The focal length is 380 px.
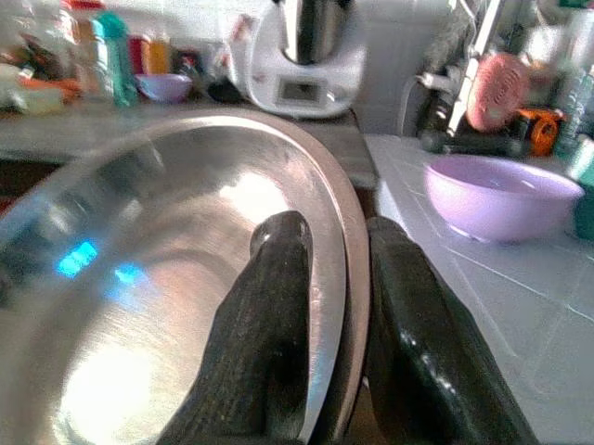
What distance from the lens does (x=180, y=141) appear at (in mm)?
167

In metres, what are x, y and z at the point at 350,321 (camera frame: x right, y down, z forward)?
(0.011, 0.021, 0.075)

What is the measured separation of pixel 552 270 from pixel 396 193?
199 mm

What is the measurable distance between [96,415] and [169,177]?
3.86 inches

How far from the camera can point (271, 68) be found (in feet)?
2.868

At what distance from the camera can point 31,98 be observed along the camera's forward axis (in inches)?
29.09

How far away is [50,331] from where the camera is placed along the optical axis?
0.159 m

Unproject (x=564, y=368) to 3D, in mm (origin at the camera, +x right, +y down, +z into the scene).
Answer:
(158, 89, 220)

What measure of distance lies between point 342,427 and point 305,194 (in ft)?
0.243

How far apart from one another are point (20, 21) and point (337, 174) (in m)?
1.314

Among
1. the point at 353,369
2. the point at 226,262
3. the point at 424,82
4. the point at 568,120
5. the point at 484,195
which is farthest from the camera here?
the point at 424,82

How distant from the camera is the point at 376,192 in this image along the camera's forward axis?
1.763 feet

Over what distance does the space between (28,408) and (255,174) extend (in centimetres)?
12.2

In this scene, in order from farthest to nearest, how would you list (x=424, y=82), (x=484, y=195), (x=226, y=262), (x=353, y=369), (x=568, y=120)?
(x=424, y=82) → (x=568, y=120) → (x=484, y=195) → (x=226, y=262) → (x=353, y=369)

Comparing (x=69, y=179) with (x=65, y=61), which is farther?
(x=65, y=61)

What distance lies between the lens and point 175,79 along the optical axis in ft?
3.155

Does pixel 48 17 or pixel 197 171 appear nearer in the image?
pixel 197 171

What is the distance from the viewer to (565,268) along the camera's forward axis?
0.328 meters

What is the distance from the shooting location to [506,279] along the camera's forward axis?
0.307 m

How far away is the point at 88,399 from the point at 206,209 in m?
0.086

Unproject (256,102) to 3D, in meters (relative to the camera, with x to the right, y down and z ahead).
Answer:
(-0.091, -0.265, 0.855)

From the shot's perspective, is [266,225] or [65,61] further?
[65,61]

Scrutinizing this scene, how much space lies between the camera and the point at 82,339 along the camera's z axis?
157 mm
